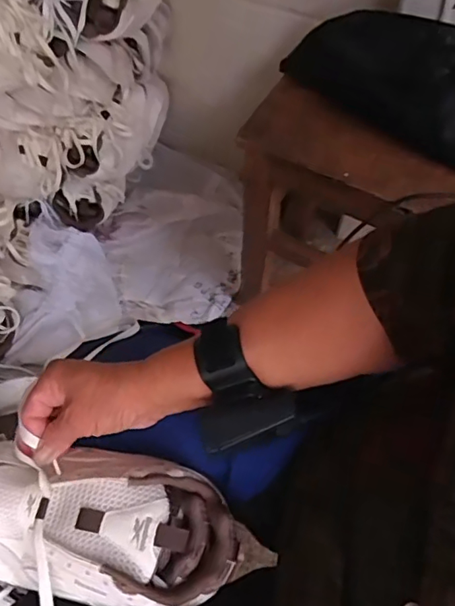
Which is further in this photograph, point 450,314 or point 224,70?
point 224,70

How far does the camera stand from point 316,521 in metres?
0.337

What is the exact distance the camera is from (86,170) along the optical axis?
2.949ft

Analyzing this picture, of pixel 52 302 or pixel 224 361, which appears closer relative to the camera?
pixel 224 361

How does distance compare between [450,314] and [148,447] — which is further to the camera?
[148,447]

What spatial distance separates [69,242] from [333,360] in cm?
69.6

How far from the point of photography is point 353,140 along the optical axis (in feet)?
1.953

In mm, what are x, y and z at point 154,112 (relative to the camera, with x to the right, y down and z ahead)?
(-131, -338, 929)

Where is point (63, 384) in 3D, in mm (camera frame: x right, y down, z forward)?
(-122, 61, 382)

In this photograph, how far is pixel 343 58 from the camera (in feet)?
2.063

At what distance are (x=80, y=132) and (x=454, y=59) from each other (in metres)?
0.574

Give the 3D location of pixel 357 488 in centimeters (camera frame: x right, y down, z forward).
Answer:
(7.8, 11.2, 31.1)

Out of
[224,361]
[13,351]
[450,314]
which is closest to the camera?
[450,314]

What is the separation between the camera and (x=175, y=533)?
14.74 inches

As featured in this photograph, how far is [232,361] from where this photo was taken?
14.29 inches

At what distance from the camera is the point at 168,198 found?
1050 millimetres

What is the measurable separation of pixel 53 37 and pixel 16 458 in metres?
0.610

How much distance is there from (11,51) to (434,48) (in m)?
0.539

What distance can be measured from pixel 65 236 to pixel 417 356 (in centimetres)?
73.9

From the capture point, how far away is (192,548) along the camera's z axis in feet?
1.281

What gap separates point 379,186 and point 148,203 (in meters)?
0.597

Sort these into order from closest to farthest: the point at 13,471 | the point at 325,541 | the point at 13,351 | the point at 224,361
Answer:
the point at 325,541, the point at 224,361, the point at 13,471, the point at 13,351

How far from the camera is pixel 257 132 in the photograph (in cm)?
63.9
